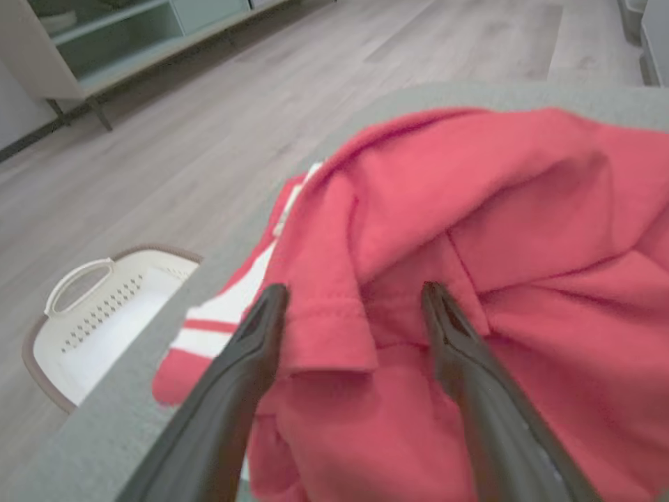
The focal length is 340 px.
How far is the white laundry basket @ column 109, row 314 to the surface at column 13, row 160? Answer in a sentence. Taking depth into account, the white laundry basket @ column 109, row 314 and the surface at column 13, row 160 are 1.300 meters apart.
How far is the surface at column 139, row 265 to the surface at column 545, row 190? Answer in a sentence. Taking depth into account, the surface at column 139, row 265 and the surface at column 545, row 190 are 0.650 meters apart.
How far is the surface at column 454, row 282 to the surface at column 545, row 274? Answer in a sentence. Taking depth into account, the surface at column 454, row 282 and the surface at column 545, row 274 are 0.025 meters apart.
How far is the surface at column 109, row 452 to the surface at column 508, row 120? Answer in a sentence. Taking depth into account, the surface at column 109, row 452 and the surface at column 508, row 120 are 0.208 meters apart.
